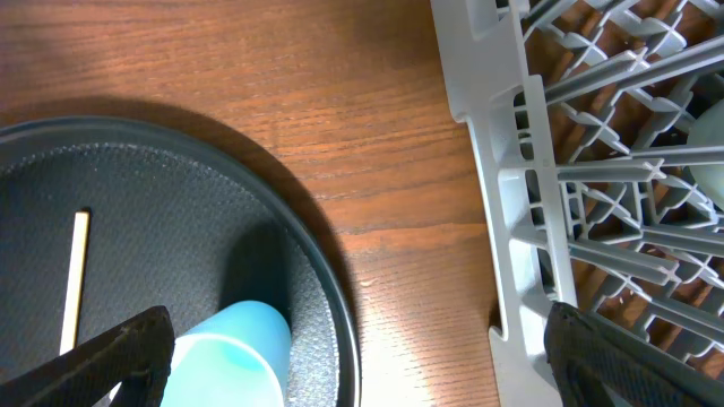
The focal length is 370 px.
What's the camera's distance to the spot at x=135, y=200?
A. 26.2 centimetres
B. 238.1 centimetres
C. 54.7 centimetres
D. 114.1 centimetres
A

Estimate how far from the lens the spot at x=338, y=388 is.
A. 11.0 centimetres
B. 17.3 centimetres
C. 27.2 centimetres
C

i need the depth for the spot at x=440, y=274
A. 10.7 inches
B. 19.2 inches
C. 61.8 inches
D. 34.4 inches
A

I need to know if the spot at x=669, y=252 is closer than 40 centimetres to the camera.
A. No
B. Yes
B

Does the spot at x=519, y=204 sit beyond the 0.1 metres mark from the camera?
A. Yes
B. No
A

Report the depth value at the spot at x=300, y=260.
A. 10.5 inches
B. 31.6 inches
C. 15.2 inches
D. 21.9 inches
A

